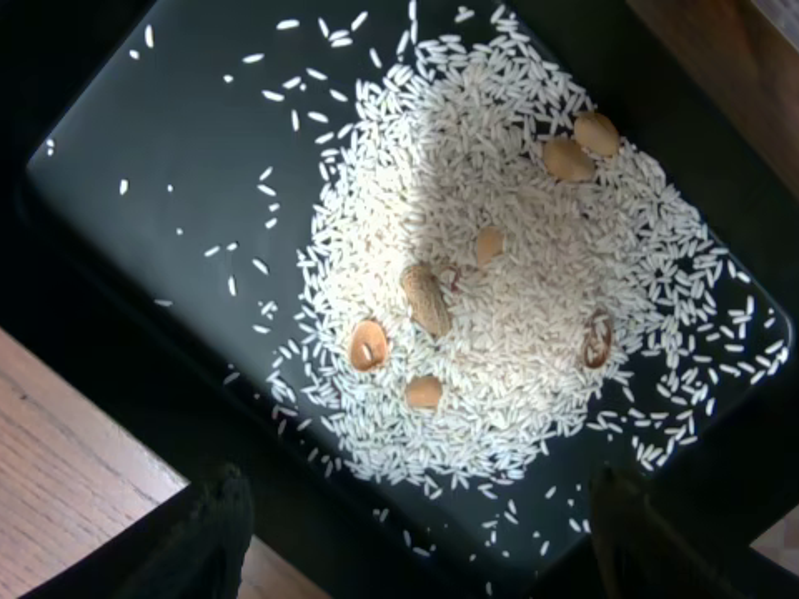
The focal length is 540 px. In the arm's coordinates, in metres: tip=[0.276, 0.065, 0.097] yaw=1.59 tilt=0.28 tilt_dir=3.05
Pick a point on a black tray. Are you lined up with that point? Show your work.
Black tray: pixel (35, 47)
Going straight down, the gripper lands at: (404, 342)
Offset right in the picture ≈ -0.107 m
Offset up in the picture ≈ 0.094 m
Picture right, in the arm's axes = (cos(yaw), sin(yaw)) = (cos(1.59), sin(1.59)) = (-0.019, 1.000)
Picture up, in the arm's axes = (-sin(yaw), cos(yaw)) = (-1.000, -0.019)
Move = offset right * picture right + offset up * picture up = -0.107 * (-0.019, 1.000) + 0.094 * (-1.000, -0.019) = (-0.092, -0.109) m
New position = tip + move = (0.276, 0.065) + (-0.092, -0.109) = (0.184, -0.044) m
Distance to move = sqrt((-0.092)^2 + (-0.109)^2) = 0.143 m
Lined up (within 0.02 m)? 0.143 >= 0.02, so no
